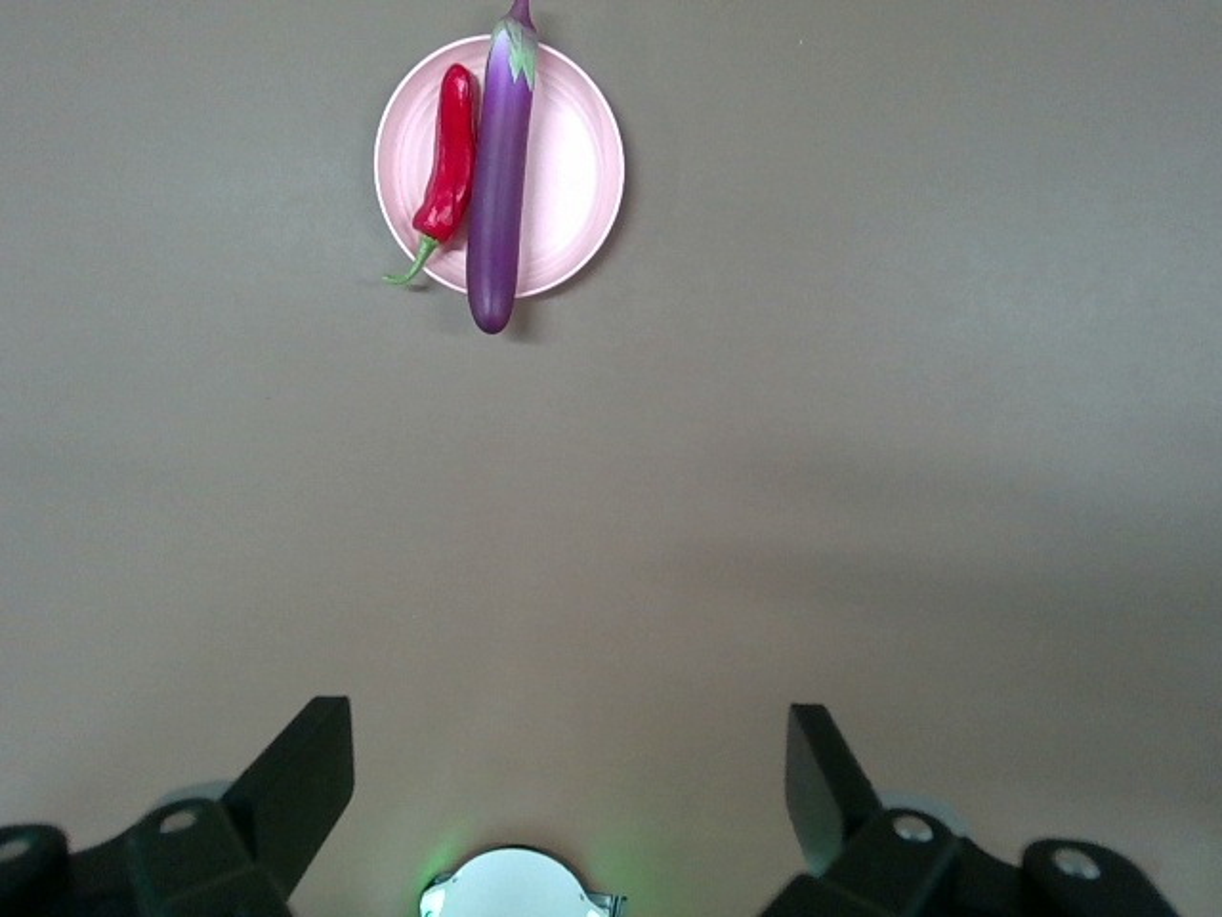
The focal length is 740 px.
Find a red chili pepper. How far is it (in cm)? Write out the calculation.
Position in the image: (447, 191)
Endpoints: (416, 276), (473, 78)
Size in pixels = √((473 − 416)² + (276 − 78)²) = 206 px
Actual size ≈ 15.9 cm
Depth = focal length × actual size ÷ size in pixels = 740 × 15.9 ÷ 206 = 57.1 cm
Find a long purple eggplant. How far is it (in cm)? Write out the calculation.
Position in the image: (493, 230)
Endpoints: (477, 164), (524, 168)
Size in pixels = √((524 − 477)² + (168 − 164)²) = 47 px
Actual size ≈ 3.5 cm
Depth = focal length × actual size ÷ size in pixels = 740 × 3.5 ÷ 47 = 55.1 cm
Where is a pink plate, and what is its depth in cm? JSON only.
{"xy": [575, 157], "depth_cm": 59.3}
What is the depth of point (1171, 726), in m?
0.690
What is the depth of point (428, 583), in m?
0.677
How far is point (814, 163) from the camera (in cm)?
60.1
